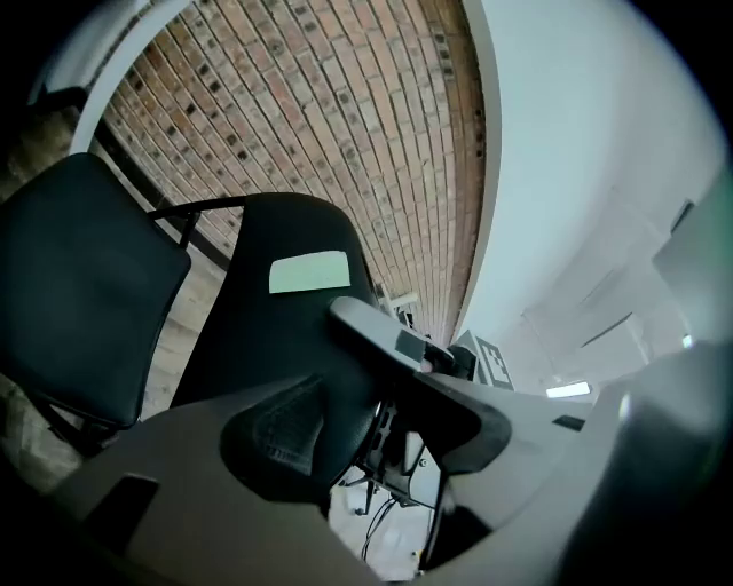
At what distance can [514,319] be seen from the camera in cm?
243.1

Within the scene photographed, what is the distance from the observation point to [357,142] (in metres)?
0.510

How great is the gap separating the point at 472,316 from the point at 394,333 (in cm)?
196.0

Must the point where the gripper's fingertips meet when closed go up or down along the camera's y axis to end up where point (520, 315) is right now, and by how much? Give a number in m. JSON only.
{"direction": "down", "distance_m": 0.365}

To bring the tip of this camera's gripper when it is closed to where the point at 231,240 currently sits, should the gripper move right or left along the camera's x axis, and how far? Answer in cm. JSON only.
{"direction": "left", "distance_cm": 63.3}

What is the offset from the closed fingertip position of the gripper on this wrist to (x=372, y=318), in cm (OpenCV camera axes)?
(-0.2, -3.3, 1.1)

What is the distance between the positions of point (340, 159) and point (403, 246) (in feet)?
1.829

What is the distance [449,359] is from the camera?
12.0 cm

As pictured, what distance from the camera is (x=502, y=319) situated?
217.5cm

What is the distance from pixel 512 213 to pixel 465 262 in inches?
20.14

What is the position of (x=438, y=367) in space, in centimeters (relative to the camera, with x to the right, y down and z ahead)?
(5.8, 6.2, 12.4)

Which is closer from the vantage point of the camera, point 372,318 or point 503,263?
point 372,318

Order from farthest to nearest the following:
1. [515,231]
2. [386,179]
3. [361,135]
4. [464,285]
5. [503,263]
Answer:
[464,285] > [503,263] > [515,231] > [386,179] > [361,135]

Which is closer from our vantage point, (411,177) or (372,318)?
(372,318)

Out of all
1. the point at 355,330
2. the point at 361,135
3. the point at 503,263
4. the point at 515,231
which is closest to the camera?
the point at 355,330

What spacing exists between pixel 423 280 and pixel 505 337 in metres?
2.901

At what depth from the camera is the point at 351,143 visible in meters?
0.509

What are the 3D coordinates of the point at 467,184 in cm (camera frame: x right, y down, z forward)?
(51.0, -52.4, 70.4)

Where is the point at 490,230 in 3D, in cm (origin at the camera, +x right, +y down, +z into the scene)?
(67.5, -32.1, 78.0)

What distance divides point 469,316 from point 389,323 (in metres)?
1.903

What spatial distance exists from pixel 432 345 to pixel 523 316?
3.353 m

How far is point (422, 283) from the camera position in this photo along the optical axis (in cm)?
125.3

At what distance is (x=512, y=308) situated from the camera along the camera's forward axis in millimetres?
1910

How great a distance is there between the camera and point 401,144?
537mm

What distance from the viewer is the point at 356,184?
637 mm

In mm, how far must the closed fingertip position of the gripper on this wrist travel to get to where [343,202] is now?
722

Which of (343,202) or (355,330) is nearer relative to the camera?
(355,330)
